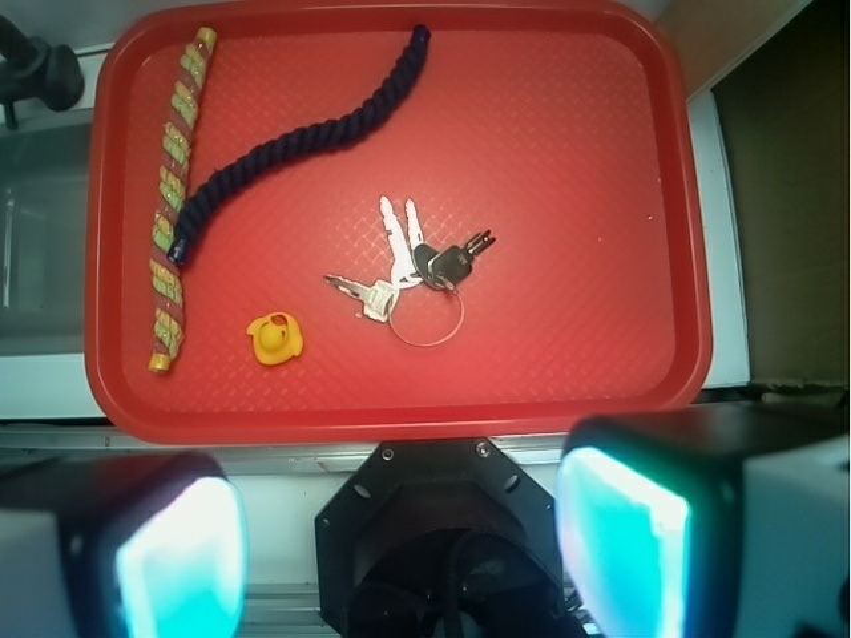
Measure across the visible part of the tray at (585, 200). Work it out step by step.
Physical size ≈ 40.5 cm
Edge pixels: (89, 225), (699, 213)
Size in the image = √((699 - 89)² + (225 - 213)²) = 610 px
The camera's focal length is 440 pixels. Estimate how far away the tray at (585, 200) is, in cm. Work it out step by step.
Distance from the camera = focal length × physical size / size in the image = 440 × 40.5 / 610 = 29.2 cm
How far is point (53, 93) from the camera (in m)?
0.283
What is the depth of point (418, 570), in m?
0.191
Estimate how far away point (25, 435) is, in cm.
28.4
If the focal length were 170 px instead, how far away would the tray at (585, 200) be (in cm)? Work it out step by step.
Distance from the camera = focal length × physical size / size in the image = 170 × 40.5 / 610 = 11.3 cm
